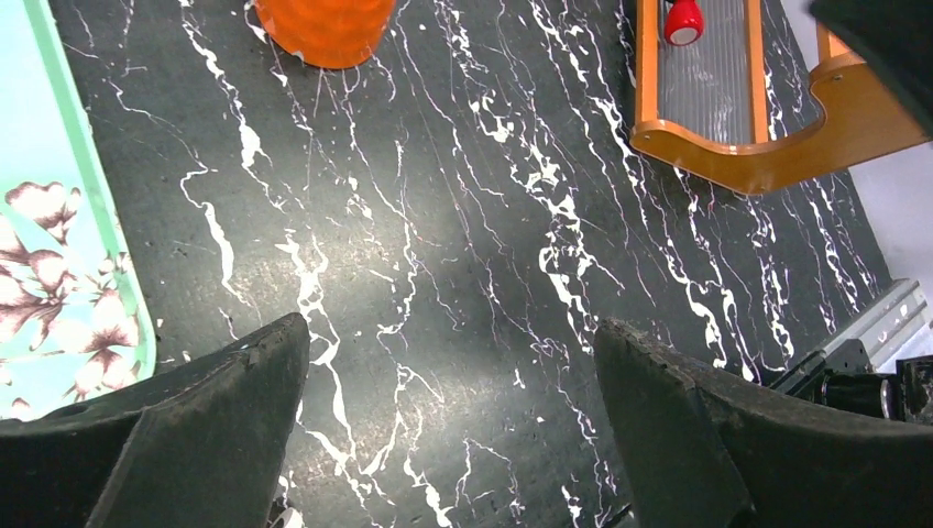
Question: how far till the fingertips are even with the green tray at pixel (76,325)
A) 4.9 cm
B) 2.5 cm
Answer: A)

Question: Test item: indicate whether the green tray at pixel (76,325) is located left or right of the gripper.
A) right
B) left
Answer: B)

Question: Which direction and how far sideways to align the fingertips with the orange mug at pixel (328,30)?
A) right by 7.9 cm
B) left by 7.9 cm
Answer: B)

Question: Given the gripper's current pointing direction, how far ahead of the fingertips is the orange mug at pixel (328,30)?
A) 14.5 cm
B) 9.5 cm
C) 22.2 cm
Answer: C)

